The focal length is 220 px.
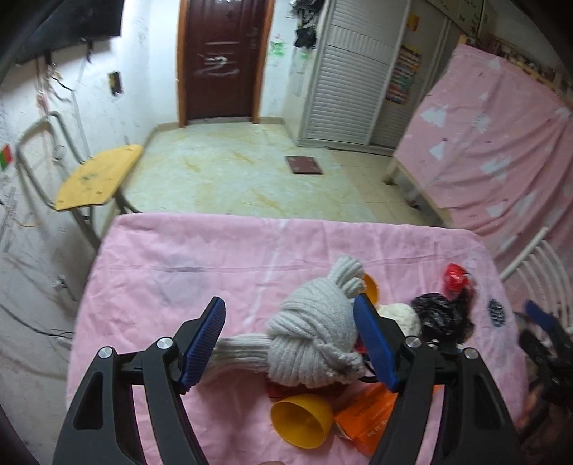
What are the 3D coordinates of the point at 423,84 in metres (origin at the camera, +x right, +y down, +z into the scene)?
(1.431, -1.690, 1.519)

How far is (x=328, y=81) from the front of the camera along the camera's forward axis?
1.443m

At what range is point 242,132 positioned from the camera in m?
1.981

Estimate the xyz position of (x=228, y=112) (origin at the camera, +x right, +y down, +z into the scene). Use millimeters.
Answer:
(-647, -1442, 2036)

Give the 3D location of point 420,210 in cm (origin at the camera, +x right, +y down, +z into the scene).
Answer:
(102.9, -26.5, 147.6)

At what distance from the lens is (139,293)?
157mm

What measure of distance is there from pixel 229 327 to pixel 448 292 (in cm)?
24.6

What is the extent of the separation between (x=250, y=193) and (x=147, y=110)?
1.480 meters

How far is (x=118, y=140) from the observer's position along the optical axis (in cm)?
107.0

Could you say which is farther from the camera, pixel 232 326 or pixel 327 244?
pixel 327 244

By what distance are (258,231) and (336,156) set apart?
1.958 m

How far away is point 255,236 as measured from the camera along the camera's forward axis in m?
0.213

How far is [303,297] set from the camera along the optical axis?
121 mm

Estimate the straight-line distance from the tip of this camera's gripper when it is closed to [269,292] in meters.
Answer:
0.054

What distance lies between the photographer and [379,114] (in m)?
1.803

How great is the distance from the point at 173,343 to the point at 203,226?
15.5 cm

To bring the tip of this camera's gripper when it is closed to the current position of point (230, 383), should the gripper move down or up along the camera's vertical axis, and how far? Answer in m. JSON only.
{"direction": "down", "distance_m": 0.064}

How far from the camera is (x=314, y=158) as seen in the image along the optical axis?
5.955 feet

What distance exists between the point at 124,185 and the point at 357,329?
1829mm

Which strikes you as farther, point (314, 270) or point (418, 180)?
point (418, 180)

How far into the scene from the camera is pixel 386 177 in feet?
5.690

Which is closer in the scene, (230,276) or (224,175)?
(230,276)

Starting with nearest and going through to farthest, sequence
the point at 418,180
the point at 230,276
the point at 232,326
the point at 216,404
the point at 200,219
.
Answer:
the point at 216,404 → the point at 232,326 → the point at 230,276 → the point at 200,219 → the point at 418,180

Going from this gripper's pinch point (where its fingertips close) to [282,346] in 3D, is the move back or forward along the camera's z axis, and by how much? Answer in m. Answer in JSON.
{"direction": "back", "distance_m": 0.021}

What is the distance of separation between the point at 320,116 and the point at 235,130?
87.1cm

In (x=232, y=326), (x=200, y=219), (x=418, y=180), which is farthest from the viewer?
(x=418, y=180)

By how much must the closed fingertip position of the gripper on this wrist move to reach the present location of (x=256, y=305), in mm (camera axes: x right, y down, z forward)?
(-25, 15, 43)
